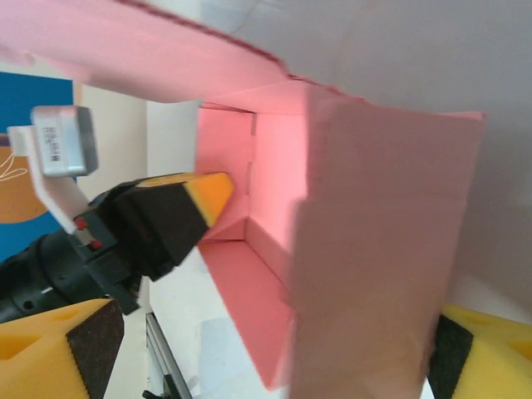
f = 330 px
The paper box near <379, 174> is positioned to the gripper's right.
